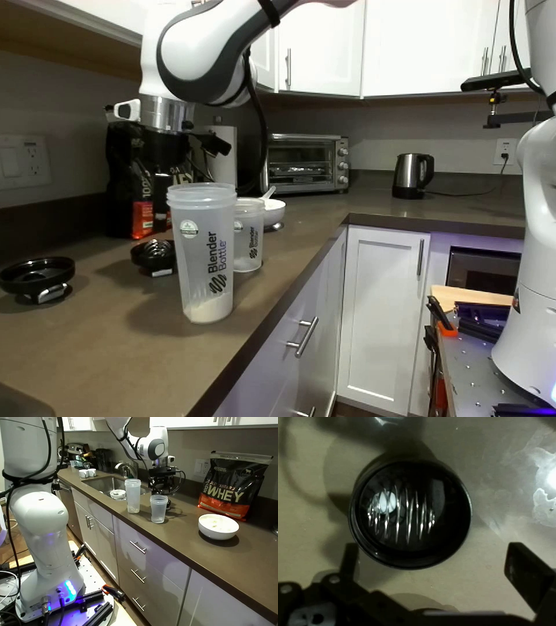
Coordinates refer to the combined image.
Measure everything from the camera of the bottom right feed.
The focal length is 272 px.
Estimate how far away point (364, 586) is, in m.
0.31
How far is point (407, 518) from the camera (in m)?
0.23
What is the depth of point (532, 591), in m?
0.13
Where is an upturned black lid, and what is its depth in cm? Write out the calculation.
Pixel: (411, 561)
Opposite edges: (366, 553), (450, 469)
Size in pixels = sqrt((450 - 366)^2 + (553 - 469)^2) = 119 px
True size ≈ 9.4 cm
Distance from the camera = focal length * true size / size in pixels = 272 * 9.4 / 119 = 21.5 cm
